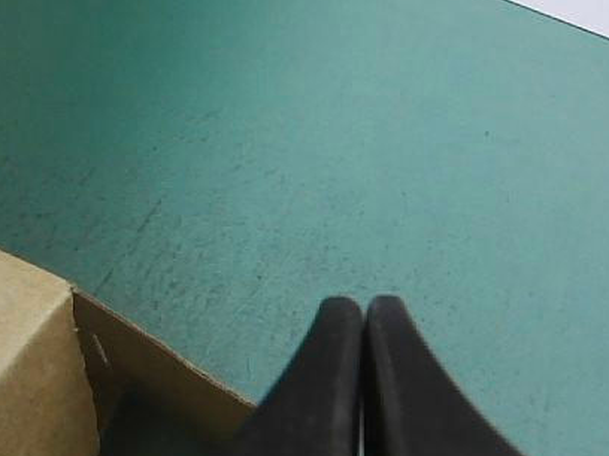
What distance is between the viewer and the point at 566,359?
476 mm

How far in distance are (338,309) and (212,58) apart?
440mm

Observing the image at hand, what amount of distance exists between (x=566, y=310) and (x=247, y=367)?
0.700ft

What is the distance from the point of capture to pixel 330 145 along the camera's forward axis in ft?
1.69

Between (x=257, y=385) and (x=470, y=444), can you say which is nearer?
(x=470, y=444)

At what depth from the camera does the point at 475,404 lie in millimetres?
455

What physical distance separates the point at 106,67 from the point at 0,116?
75mm

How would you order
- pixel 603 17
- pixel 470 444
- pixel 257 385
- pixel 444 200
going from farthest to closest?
1. pixel 603 17
2. pixel 444 200
3. pixel 257 385
4. pixel 470 444

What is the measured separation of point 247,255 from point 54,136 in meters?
0.15

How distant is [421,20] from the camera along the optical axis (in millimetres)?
574

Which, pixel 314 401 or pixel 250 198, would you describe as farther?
pixel 250 198

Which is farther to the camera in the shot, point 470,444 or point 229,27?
point 229,27

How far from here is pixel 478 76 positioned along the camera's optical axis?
0.56 metres

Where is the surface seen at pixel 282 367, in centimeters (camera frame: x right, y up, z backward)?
(-1.2, -8.2, -44.7)

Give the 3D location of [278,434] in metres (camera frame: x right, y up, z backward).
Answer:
(-0.003, -0.022, -0.082)

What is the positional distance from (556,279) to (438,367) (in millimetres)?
430

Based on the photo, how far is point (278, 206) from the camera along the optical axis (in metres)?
0.49

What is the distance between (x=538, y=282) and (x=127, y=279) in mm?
266

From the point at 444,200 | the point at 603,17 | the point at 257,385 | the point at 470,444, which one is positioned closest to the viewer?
the point at 470,444

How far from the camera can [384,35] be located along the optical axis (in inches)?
22.10

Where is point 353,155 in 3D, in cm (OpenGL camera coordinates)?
(3.4, 5.1, -51.3)

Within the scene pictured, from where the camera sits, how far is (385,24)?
0.57 meters

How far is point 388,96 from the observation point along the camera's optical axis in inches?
21.20
